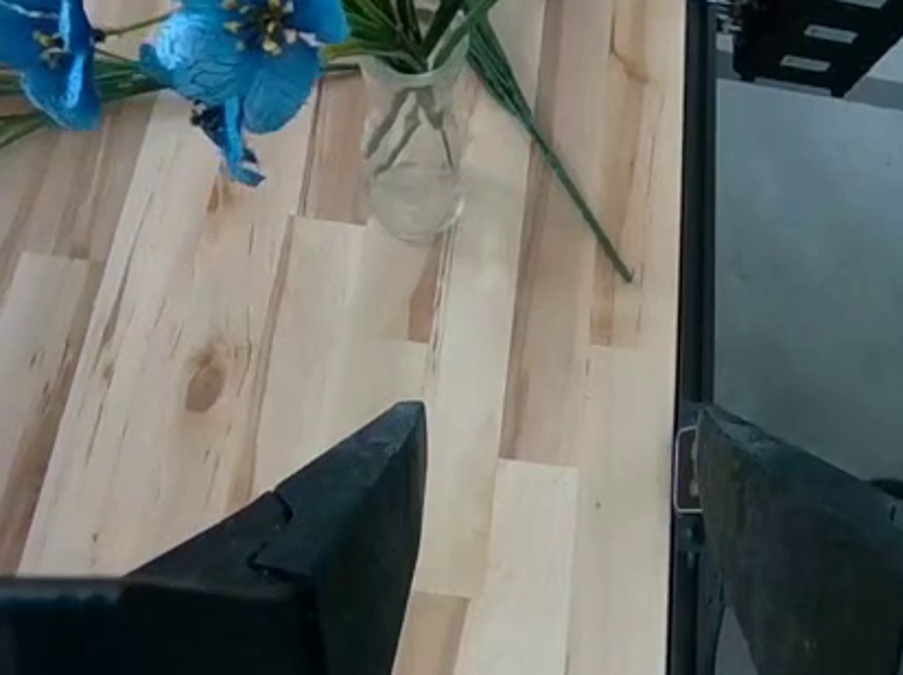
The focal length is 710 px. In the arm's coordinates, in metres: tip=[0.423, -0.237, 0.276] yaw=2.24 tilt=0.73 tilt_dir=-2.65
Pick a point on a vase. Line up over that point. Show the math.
Vase: pixel (418, 180)
Spot straight below the gripper: (451, 548)
Error right in the image ~ -0.024 m
Error up in the image ~ 0.203 m
Image right, in the arm's axes = (cos(yaw), sin(yaw)) = (cos(2.24), sin(2.24)) = (-0.620, 0.784)
Image up, in the arm's axes = (-sin(yaw), cos(yaw)) = (-0.784, -0.620)
Move = error right * image right + error up * image up = -0.024 * (-0.620, 0.784) + 0.203 * (-0.784, -0.620) = (-0.144, -0.145) m
New position = tip + move = (0.423, -0.237) + (-0.144, -0.145) = (0.279, -0.382) m
Distance to move = sqrt((-0.144)**2 + (-0.145)**2) = 0.204 m
Lined up already (within 0.02 m)? 0.204 >= 0.02, so no
